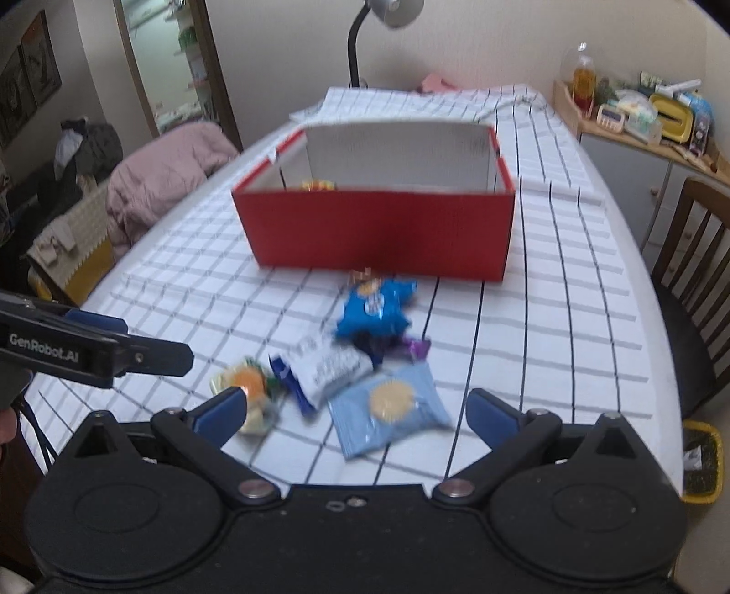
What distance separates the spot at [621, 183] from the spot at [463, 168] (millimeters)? My estimate is 588 millimeters.
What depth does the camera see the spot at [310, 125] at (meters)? Roughly 0.453 meters from the viewpoint.
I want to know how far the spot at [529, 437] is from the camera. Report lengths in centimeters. Around 7.3 centimeters.
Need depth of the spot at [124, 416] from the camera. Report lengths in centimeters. It's about 27.5 centimeters away.
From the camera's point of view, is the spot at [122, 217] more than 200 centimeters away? no
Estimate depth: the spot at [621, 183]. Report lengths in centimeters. That's 64.5 centimeters.
